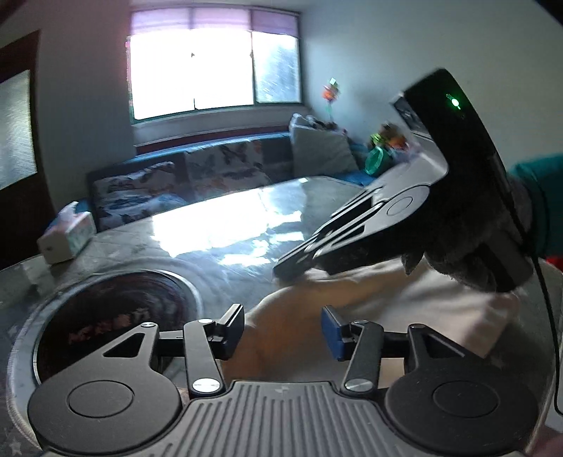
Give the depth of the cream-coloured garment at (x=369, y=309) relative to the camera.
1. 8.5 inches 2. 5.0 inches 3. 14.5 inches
1

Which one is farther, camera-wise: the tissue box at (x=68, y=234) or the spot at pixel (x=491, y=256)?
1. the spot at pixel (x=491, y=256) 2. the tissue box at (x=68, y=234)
2

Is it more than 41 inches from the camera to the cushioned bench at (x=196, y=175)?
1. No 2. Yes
2

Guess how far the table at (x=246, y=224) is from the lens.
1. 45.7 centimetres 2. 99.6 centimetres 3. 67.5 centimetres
1

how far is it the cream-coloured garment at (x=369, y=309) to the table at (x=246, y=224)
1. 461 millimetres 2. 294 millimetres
2

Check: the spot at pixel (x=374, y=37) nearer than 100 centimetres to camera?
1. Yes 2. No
2

